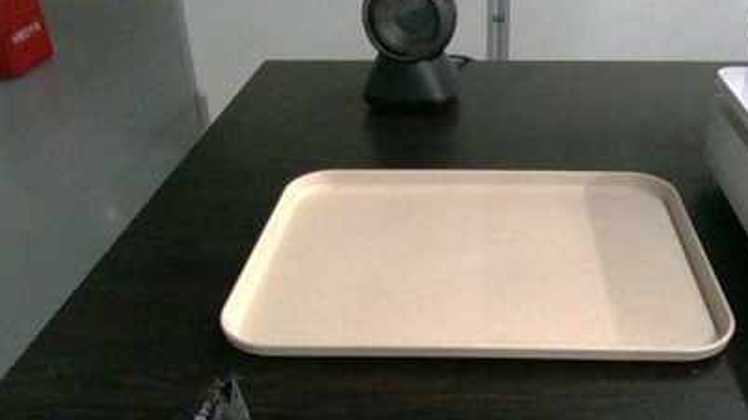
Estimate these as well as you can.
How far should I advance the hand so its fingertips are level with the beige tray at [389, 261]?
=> About 359 millimetres.
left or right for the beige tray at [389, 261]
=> Left.
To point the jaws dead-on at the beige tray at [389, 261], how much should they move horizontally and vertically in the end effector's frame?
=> Left: 68 millimetres, down: 209 millimetres.
